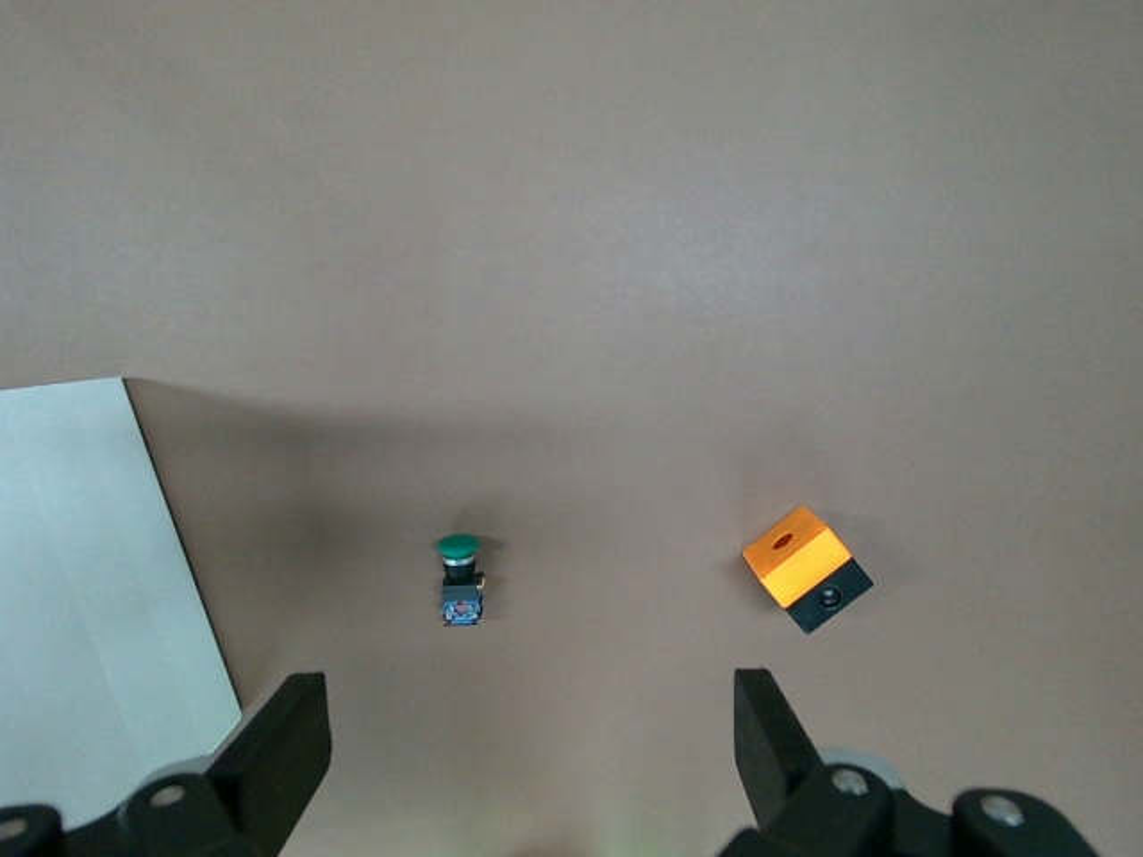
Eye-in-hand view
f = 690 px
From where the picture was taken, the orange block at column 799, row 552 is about fifty-seven centimetres away.
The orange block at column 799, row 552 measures seven centimetres across.
